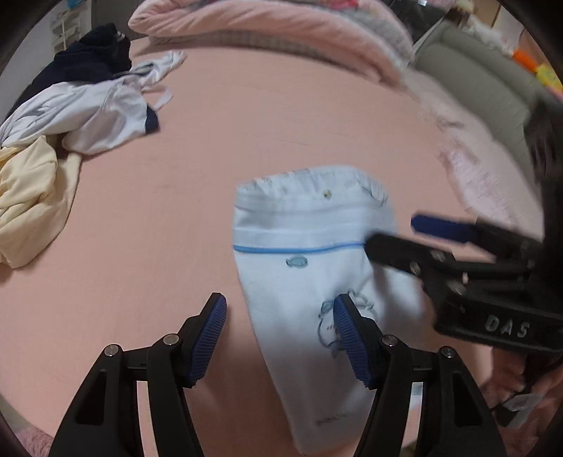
Question: What is the depth separation between the surface at <227, 409> and the surface at <345, 217>, the farther of the two?
Answer: 5 centimeters

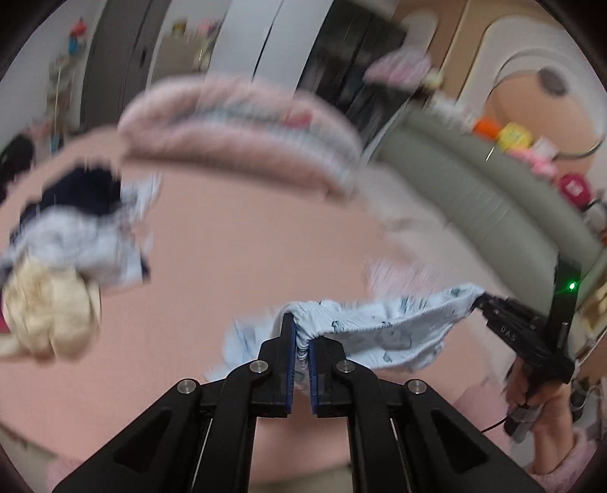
Question: What is the depth separation between the surface at <237, 374> and the surface at <295, 253>, the farther of the two?
Answer: 49 centimeters

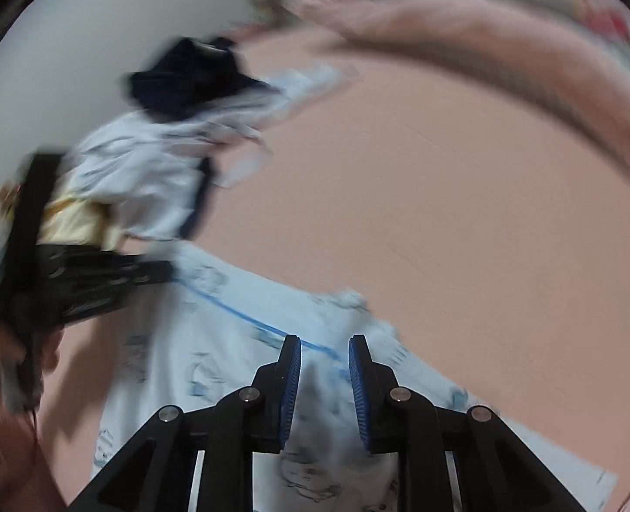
Question: What is the depth separation between the surface at <369, 486> and the surface at <439, 299>, the farther of the two?
Answer: 5 centimeters

